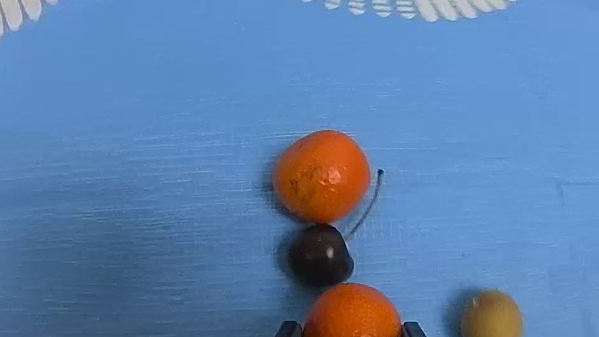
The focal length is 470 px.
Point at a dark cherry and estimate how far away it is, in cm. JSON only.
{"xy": [321, 254], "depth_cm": 17.8}
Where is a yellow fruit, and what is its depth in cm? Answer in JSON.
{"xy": [491, 322], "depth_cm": 18.0}
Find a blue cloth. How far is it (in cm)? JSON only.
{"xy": [114, 177], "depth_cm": 19.1}
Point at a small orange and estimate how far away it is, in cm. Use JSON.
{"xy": [352, 325], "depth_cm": 13.7}
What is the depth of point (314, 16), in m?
0.246
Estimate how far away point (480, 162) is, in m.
0.224
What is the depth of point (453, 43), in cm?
25.5
